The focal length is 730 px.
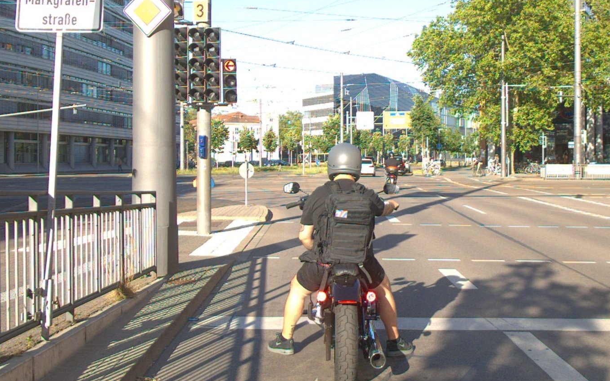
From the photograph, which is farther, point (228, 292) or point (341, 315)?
point (228, 292)

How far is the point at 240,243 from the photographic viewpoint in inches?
504

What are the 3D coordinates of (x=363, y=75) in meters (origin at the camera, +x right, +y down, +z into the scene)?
(2.91, -5.49, 36.24)

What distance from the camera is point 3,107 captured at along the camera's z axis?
75.7m

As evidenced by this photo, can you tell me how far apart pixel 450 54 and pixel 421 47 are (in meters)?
3.13

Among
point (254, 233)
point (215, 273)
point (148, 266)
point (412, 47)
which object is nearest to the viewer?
point (148, 266)

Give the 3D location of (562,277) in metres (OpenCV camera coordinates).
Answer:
(3.39, 1.09, 9.50)

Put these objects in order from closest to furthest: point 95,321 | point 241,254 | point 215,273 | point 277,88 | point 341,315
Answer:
point 341,315
point 95,321
point 215,273
point 241,254
point 277,88

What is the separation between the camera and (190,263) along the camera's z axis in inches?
391

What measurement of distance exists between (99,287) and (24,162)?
80642 millimetres

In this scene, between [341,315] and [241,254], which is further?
[241,254]

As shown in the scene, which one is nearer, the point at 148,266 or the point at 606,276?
the point at 148,266

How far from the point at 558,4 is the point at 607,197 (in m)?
37.7

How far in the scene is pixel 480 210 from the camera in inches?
823

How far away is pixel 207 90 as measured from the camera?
13.8 m

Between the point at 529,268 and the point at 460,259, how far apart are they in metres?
1.18

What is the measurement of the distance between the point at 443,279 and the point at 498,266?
1568 mm

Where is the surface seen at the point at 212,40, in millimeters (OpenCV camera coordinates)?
(-1754, -2709, 13789)

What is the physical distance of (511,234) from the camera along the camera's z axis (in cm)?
1489

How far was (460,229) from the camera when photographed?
15928 mm

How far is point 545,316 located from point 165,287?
13.0 feet

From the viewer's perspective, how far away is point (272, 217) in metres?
18.3

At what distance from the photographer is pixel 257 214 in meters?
17.7
